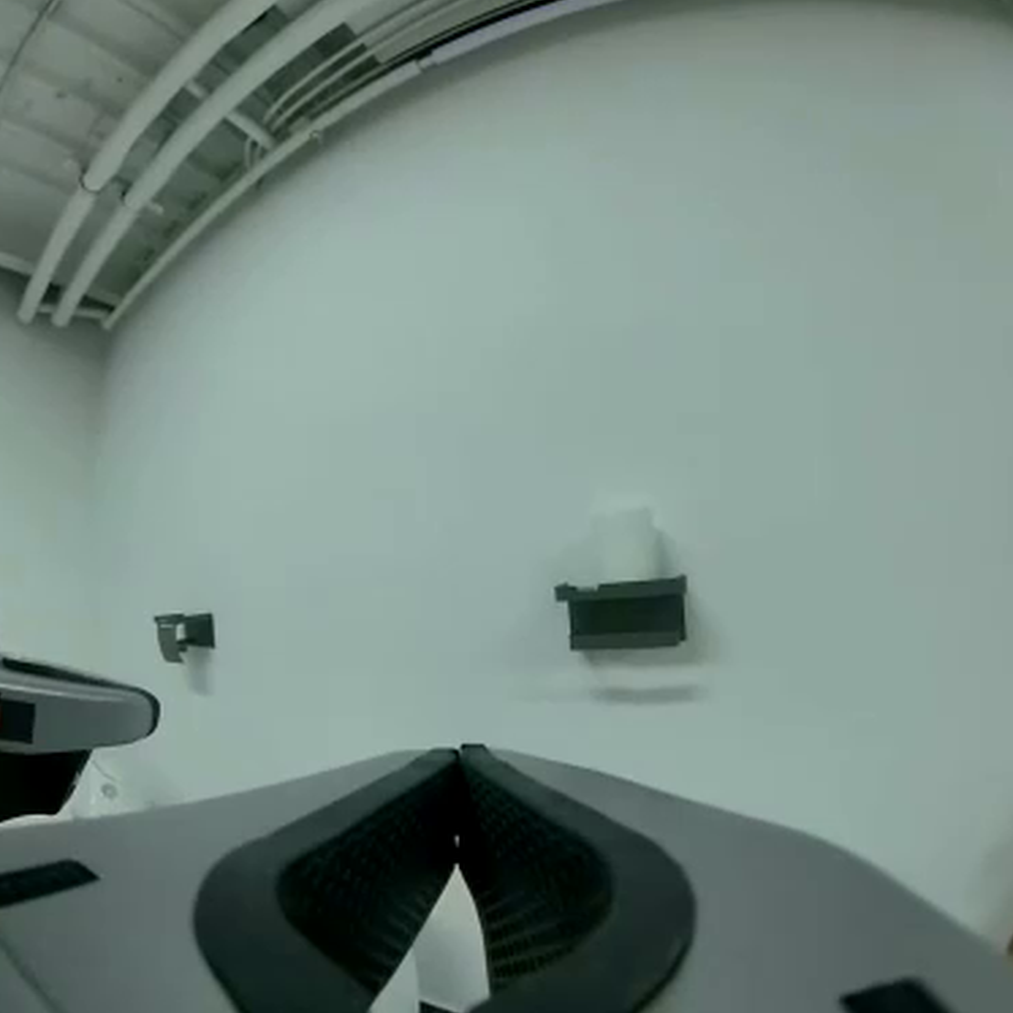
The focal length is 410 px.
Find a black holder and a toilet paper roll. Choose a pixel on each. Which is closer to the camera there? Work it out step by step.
Black holder: at (617, 612), depth: about 56.7 cm
Toilet paper roll: at (625, 536), depth: about 49.4 cm
Comparison: 49.4 < 56.7
Answer: toilet paper roll
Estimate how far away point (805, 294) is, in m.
0.45
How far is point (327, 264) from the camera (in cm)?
89.1
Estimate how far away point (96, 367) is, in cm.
161.4
